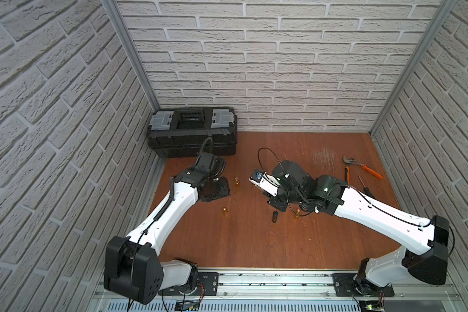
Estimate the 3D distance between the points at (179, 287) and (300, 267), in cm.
42.2
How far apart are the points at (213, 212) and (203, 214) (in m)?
0.04
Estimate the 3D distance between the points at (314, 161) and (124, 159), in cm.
85.8
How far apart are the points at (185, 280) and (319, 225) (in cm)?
53.5
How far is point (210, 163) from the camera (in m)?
0.65
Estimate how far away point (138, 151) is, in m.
0.99
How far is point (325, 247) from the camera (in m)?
0.84
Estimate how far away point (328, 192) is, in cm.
48.3
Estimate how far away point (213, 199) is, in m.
0.74
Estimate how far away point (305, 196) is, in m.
0.52
